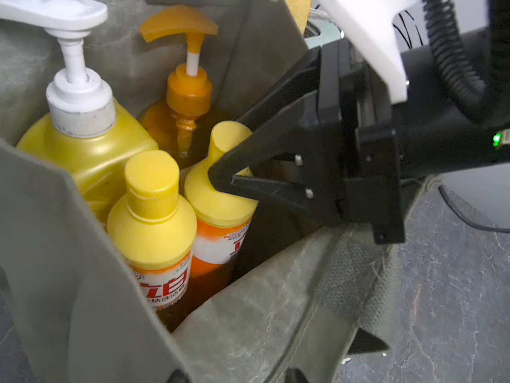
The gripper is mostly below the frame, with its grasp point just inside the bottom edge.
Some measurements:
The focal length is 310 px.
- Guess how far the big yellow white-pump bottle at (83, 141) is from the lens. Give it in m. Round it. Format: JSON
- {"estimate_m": 0.18}
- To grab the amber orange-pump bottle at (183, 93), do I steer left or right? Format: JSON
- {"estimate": "left"}
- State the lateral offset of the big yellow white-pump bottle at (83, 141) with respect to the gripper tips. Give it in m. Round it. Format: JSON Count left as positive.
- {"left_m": 0.09}
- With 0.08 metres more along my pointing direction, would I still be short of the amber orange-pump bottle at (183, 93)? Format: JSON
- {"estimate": true}
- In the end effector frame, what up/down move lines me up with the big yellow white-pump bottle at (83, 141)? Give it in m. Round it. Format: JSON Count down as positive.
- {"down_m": -0.04}
